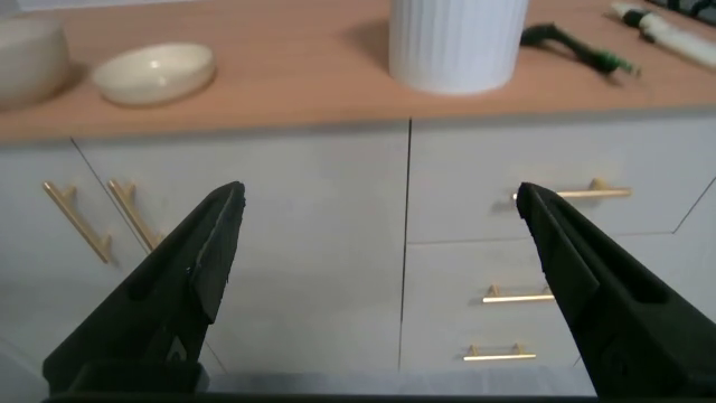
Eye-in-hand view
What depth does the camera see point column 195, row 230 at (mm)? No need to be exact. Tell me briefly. 94 mm, roughly.
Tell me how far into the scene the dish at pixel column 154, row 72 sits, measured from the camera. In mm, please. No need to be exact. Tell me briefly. 449 mm or so.
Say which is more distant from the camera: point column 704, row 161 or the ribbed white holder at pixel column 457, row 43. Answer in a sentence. That would be point column 704, row 161.
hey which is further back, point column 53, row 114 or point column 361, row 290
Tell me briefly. Farther: point column 361, row 290
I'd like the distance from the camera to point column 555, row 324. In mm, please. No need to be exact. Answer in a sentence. The depth is 679 mm.
